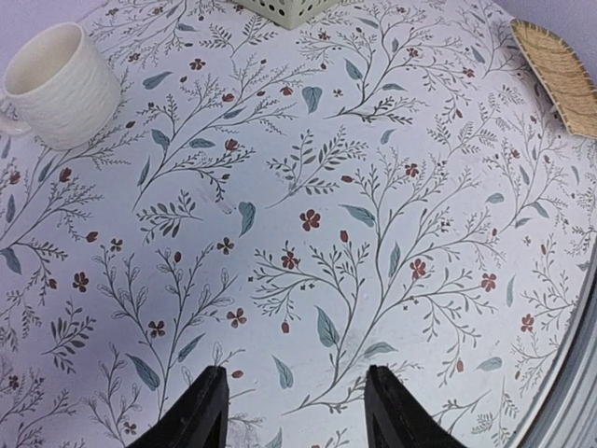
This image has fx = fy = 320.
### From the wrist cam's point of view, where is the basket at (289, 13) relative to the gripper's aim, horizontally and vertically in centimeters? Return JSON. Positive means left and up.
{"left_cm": 0.8, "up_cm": 16.0}

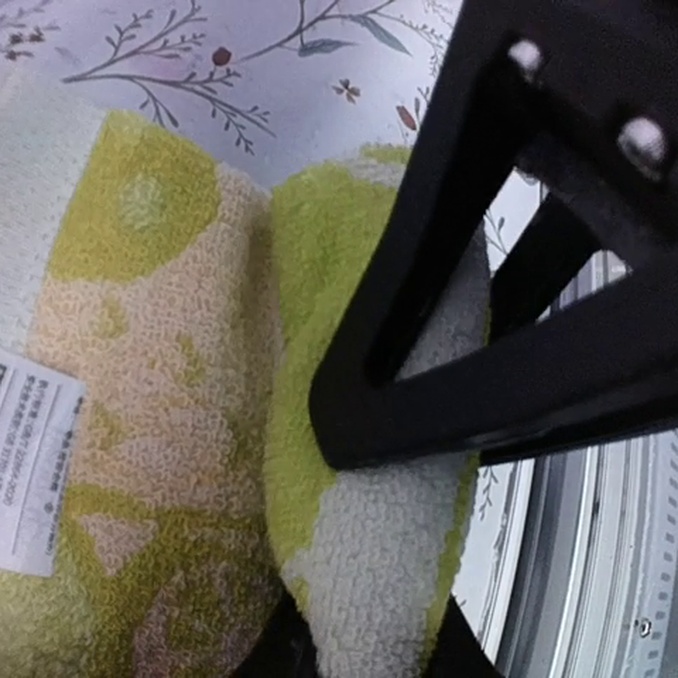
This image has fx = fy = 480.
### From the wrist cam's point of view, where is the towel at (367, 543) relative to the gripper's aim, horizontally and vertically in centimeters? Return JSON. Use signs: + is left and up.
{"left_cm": 0.0, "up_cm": 3.3}

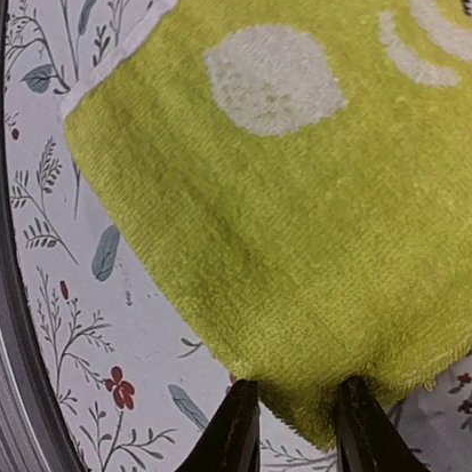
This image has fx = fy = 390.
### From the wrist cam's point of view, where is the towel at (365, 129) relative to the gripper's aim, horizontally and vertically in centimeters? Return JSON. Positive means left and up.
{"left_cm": -1.6, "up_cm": 6.2}

